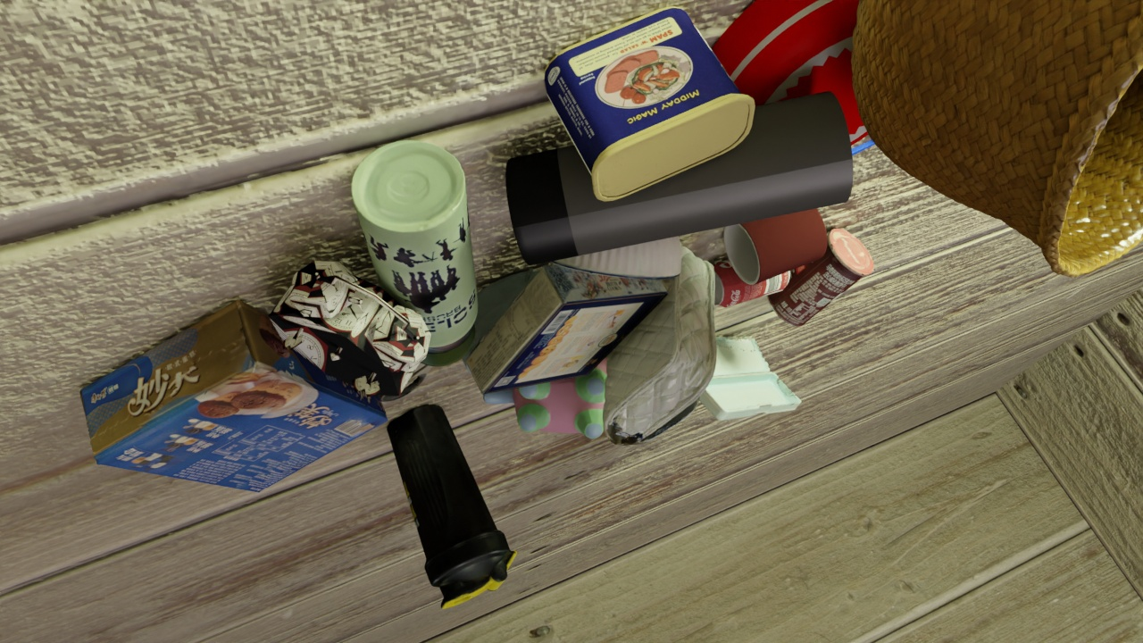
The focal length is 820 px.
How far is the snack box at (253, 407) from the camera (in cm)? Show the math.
Edge pixels: (81, 390), (386, 419)
Real span ≈ 26.7 cm
Apparent span = √((386 − 81)² + (419 − 390)²) = 306 px
Depth = focal length × real span / apparent span = 820 × 26.7 / 306 = 71.5 cm
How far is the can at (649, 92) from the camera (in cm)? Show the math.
Edge pixels: (587, 169), (750, 96)
Real span ≈ 12.1 cm
Apparent span = √((750 − 587)² + (169 − 96)²) = 179 px
Depth = focal length × real span / apparent span = 820 × 12.1 / 179 = 55.4 cm
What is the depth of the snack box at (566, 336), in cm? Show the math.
Edge pixels: (475, 326), (667, 289)
Real span ≈ 18.3 cm
Apparent span = √((667 − 475)² + (326 − 289)²) = 196 px
Depth = focal length × real span / apparent span = 820 × 18.3 / 196 = 76.6 cm
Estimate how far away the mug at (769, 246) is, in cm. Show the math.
Edge pixels: (727, 257), (827, 237)
Real span ≈ 11.1 cm
Apparent span = √((827 − 727)² + (257 − 237)²) = 102 px
Depth = focal length × real span / apparent span = 820 × 11.1 / 102 = 89.2 cm
